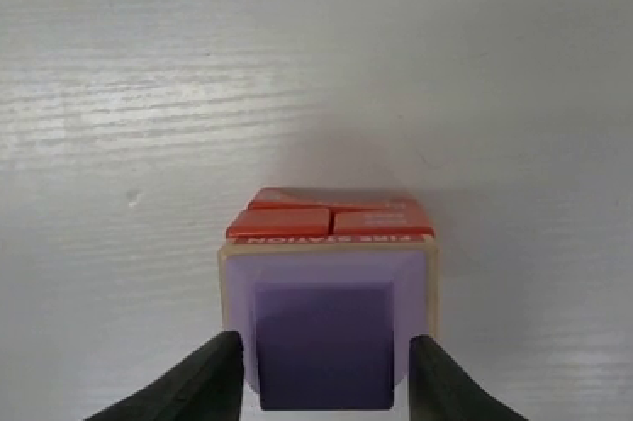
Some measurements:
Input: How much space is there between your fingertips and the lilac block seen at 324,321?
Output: 1.0 centimetres
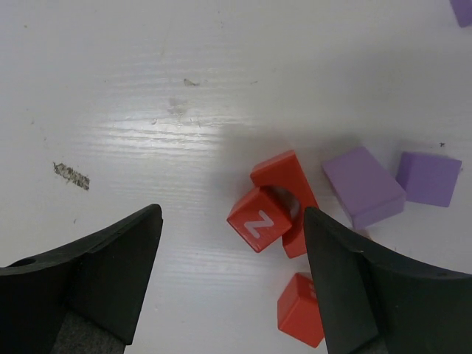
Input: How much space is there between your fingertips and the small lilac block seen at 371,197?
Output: 7.4 centimetres
